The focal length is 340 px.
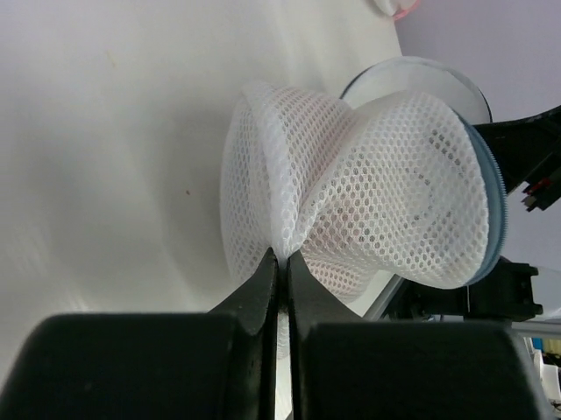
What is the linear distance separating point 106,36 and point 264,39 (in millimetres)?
161

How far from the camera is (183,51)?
256mm

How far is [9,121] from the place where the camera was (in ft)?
0.55

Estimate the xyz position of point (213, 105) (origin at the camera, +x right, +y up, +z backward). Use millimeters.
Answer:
(-57, 84, -271)

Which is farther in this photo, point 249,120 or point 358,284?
point 358,284

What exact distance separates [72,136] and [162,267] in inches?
3.66

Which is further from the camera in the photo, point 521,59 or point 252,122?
point 521,59

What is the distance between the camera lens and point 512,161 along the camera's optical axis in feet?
0.80

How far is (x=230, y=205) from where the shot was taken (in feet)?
0.52

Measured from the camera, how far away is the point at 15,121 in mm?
170

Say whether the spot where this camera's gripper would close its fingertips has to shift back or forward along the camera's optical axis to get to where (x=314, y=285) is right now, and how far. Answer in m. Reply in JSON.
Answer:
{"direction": "back", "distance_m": 0.049}

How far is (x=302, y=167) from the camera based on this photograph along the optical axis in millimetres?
131

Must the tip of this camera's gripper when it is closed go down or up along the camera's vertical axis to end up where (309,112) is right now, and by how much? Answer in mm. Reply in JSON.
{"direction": "up", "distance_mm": 61}

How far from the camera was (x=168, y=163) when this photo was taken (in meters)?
0.23

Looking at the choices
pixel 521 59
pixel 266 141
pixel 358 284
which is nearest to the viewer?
pixel 266 141

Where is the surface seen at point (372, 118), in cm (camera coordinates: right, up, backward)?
(3.7, 4.0, -14.7)

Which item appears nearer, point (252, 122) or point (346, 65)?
point (252, 122)

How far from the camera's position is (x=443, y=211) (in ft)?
0.47

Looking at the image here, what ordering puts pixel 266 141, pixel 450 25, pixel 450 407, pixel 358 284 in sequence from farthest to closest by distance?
pixel 450 25
pixel 358 284
pixel 266 141
pixel 450 407

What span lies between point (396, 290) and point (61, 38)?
17.78 inches

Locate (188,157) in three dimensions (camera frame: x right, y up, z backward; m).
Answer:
(-0.070, 0.039, -0.247)

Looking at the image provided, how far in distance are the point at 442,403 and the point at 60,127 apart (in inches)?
8.53

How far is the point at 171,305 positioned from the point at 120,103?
0.434 ft

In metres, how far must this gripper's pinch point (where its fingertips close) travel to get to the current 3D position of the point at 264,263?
0.03

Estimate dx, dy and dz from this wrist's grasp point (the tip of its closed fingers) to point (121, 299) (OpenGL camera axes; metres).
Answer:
(-0.094, -0.033, -0.049)

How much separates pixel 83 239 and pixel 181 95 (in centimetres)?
12.2

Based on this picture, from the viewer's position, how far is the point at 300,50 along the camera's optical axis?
377 millimetres
